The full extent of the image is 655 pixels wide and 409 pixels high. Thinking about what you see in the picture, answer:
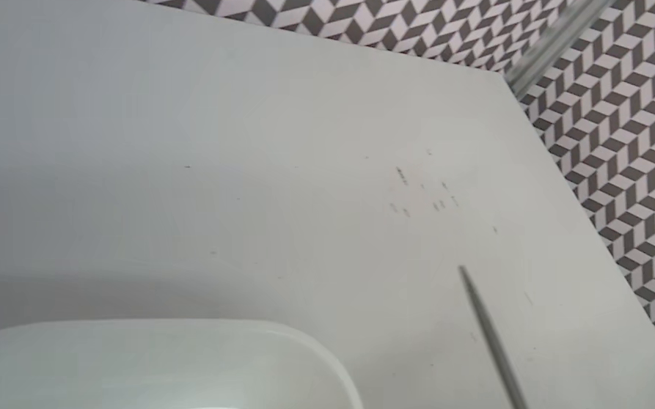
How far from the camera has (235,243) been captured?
0.372m

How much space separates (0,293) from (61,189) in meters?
0.065

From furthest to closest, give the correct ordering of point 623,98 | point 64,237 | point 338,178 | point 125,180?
point 623,98 > point 338,178 > point 125,180 > point 64,237

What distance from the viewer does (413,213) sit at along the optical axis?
47.3 cm

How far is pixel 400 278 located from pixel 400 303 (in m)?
0.022

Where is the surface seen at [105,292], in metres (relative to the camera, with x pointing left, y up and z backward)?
(0.110, -0.044, -0.320)

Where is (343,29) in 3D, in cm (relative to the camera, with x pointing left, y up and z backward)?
(-2.2, 17.6, -55.0)

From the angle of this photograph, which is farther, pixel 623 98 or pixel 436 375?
pixel 623 98

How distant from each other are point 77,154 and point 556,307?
431mm

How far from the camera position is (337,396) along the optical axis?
0.883ft

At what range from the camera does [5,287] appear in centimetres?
30.3

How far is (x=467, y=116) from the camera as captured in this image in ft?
2.050

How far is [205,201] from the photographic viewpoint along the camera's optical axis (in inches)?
14.98

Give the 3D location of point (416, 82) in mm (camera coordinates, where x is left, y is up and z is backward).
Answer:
(-112, 140, -604)

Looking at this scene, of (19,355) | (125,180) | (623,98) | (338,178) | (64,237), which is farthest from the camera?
(623,98)

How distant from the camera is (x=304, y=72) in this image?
501 mm

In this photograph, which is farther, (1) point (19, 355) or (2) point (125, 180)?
(2) point (125, 180)

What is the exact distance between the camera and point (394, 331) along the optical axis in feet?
1.263

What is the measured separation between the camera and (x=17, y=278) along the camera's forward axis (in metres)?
0.307

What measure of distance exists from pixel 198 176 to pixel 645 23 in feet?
1.973

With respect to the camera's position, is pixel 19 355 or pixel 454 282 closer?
pixel 19 355

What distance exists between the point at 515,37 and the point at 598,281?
356 millimetres

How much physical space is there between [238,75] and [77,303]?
0.216m
